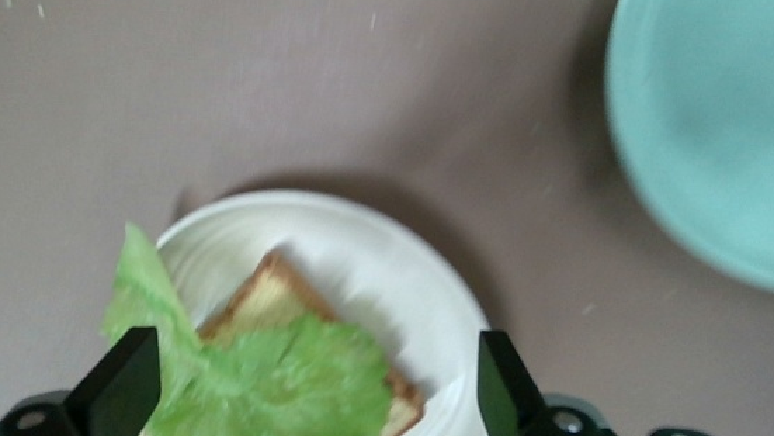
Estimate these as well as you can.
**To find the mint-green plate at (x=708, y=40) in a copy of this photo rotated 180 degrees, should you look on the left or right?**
Left

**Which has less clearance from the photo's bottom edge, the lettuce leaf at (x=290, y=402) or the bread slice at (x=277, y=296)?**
The lettuce leaf

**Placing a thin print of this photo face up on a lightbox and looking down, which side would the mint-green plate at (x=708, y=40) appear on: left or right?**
Right

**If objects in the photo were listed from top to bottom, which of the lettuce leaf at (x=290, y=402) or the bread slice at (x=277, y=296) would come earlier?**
The bread slice

